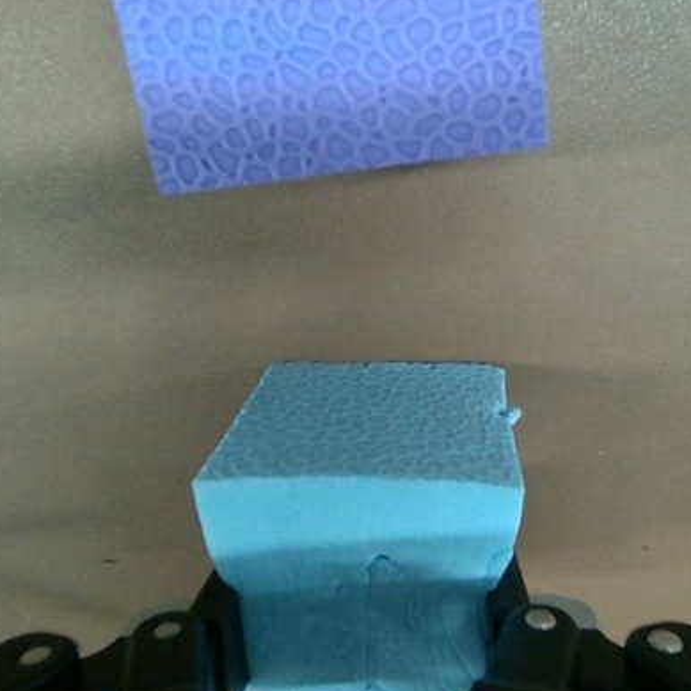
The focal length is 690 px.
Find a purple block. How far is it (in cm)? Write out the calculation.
Pixel: (317, 34)
Edge pixels: (123, 44), (538, 6)
Apparent span = √((538 − 123)² + (44 − 6)²) = 417 px
Actual span ≈ 8.2 cm
Depth = focal length × actual span ÷ apparent span = 690 × 8.2 ÷ 417 = 13.6 cm
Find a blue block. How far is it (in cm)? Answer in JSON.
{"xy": [361, 487], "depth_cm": 11.6}
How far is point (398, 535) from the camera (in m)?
0.119
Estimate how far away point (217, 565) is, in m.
0.123
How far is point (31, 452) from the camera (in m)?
0.188
